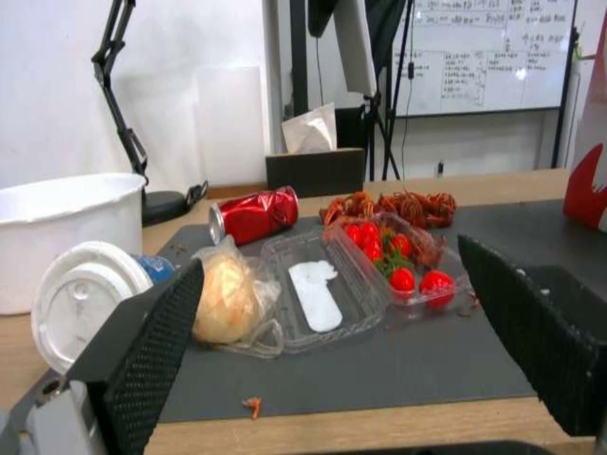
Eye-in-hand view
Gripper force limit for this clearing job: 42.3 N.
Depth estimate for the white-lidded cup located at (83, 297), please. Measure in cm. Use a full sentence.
Measured from the camera, the white-lidded cup located at (83, 297) is 23.7 centimeters away.
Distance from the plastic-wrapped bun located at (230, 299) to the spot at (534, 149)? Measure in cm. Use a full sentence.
The straight-line distance between the spot at (534, 149) and the plastic-wrapped bun located at (230, 299) is 346.8 centimeters.
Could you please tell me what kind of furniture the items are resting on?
A wooden table or desk
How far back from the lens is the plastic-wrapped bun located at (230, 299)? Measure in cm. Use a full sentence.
The plastic-wrapped bun located at (230, 299) has a depth from the camera of 27.9 centimeters.
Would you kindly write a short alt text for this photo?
A robot gripper's view of a tabletop scattered with food, containers and other clutter.
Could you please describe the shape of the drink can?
The can is a cylinder, lying on its side.
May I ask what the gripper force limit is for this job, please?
42.3 N
